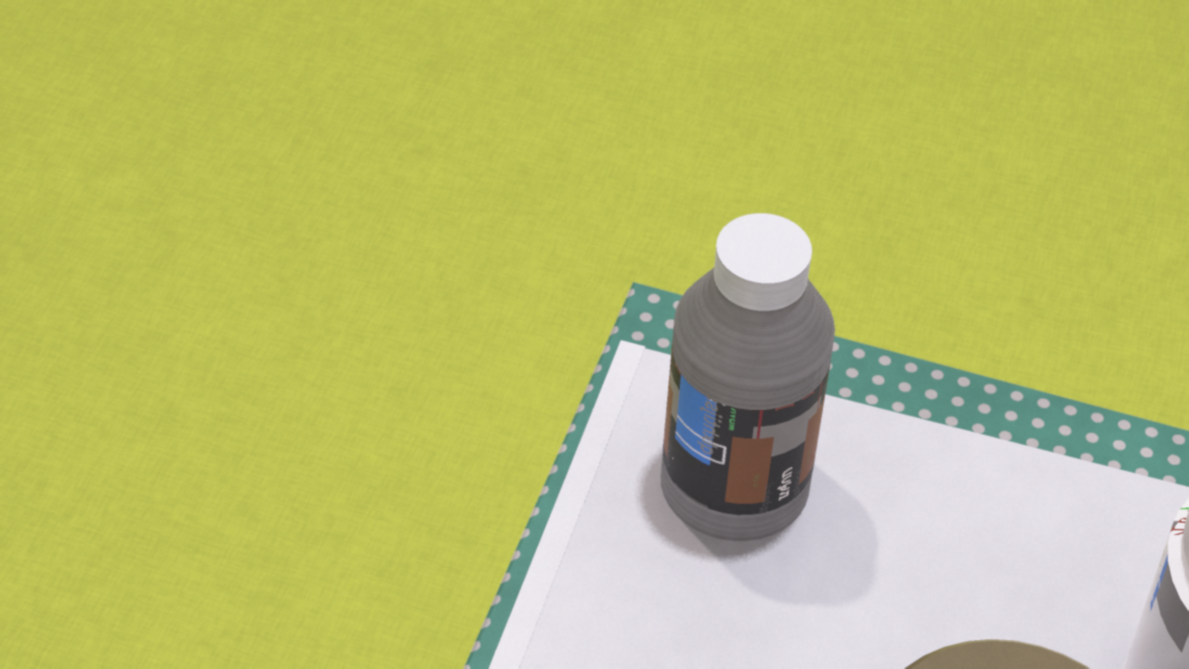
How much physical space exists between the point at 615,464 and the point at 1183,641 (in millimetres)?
219

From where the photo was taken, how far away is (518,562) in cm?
118.9

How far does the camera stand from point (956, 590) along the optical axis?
852 mm

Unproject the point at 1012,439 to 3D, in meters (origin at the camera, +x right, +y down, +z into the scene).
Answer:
(0.208, 0.053, 1.248)

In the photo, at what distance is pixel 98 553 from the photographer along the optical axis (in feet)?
6.596

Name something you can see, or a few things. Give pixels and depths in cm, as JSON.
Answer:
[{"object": "bottle", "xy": [747, 384], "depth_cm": 80.0}]

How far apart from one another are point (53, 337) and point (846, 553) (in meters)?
1.412

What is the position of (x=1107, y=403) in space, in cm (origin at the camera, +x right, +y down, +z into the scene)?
(44.0, 5.9, 215.0)

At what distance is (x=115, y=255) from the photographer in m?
2.223

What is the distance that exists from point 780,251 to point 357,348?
4.588 ft

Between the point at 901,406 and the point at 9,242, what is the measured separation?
1187mm

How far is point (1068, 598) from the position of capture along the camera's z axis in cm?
85.1

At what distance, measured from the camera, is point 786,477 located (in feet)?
2.762

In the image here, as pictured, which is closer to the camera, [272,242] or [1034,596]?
[1034,596]

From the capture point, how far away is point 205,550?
2016mm

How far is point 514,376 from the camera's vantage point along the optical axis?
2.147m

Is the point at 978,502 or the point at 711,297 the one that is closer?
the point at 711,297

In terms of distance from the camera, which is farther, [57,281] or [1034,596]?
[57,281]
